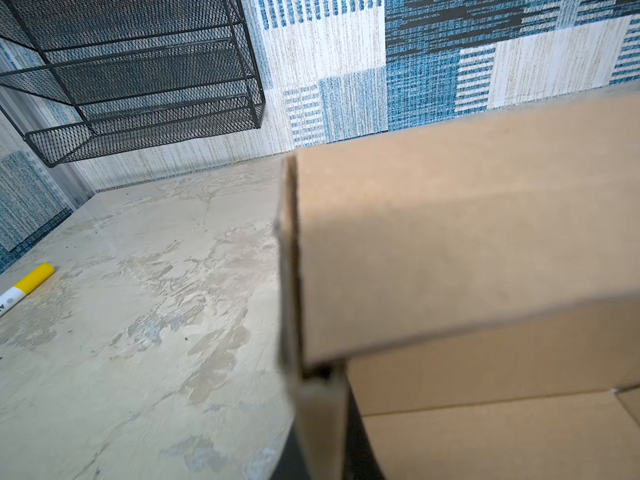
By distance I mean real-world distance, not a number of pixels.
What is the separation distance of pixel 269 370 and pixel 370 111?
48.0 centimetres

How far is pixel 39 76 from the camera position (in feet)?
1.379

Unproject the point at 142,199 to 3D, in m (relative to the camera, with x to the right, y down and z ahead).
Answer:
(-0.301, -0.065, 0.467)

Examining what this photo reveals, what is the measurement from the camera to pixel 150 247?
345 millimetres

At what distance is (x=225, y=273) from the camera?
27.9 cm

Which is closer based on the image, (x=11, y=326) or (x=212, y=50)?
(x=11, y=326)

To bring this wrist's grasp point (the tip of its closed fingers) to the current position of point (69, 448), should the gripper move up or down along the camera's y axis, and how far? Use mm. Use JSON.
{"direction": "down", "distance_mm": 76}

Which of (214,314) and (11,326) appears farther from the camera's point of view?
(11,326)

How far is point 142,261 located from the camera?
32.4 cm

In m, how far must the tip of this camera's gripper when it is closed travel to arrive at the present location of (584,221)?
0.084

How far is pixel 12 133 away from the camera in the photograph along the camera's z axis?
457 millimetres

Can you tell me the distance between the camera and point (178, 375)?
0.202 meters

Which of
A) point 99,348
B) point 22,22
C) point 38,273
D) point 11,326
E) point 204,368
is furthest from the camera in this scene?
point 22,22

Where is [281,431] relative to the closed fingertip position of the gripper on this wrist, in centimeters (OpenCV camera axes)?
(-2.6, 5.7, 6.5)

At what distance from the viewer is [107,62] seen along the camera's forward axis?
43.3cm

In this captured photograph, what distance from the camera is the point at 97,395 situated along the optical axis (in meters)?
0.203

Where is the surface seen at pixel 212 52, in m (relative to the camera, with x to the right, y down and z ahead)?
(-0.173, -0.285, 0.434)

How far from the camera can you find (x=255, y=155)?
53.8 cm

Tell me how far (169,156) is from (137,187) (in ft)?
0.257

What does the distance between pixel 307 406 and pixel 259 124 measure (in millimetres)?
396

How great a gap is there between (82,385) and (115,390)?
31 mm

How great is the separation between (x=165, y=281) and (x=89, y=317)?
7.0 cm

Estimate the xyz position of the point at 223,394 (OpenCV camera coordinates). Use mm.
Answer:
(-64, 97, 185)

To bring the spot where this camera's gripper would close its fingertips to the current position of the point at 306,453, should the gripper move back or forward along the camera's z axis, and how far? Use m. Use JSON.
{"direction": "back", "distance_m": 0.035}

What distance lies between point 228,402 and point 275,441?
42mm

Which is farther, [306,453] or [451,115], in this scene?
[451,115]

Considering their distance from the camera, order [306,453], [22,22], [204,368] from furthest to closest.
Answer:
1. [22,22]
2. [204,368]
3. [306,453]
